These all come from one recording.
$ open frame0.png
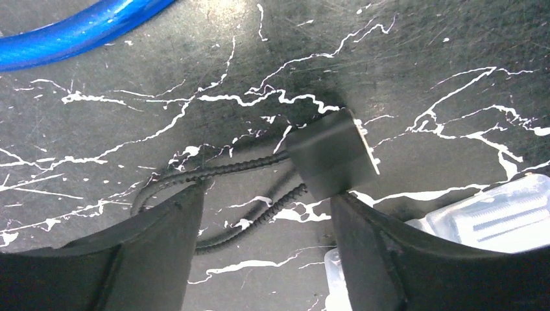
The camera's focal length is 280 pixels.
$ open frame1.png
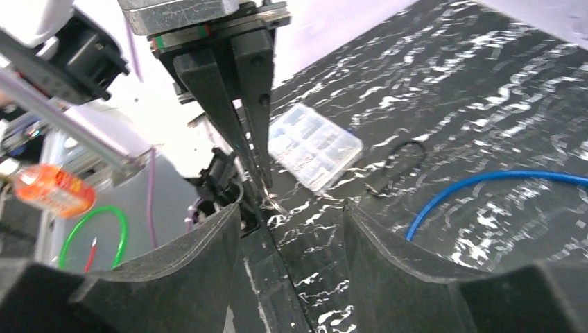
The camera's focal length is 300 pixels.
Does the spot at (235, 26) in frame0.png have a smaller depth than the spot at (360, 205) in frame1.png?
Yes
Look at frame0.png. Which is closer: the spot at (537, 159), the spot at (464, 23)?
The spot at (464, 23)
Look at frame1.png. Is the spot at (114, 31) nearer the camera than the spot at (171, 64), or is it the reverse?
The spot at (171, 64)
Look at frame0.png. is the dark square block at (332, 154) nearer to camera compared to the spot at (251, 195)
Yes
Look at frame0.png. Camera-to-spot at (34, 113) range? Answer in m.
0.127 m
